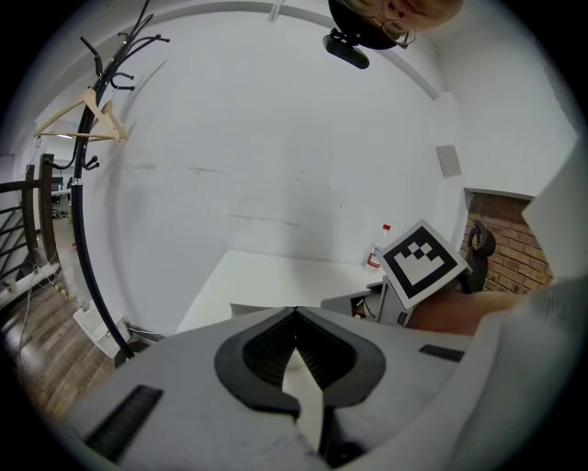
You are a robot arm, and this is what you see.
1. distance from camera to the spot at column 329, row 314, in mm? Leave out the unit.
93
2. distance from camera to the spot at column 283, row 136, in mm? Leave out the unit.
477
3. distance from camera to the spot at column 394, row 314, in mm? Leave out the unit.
102
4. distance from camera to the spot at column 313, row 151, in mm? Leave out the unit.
511
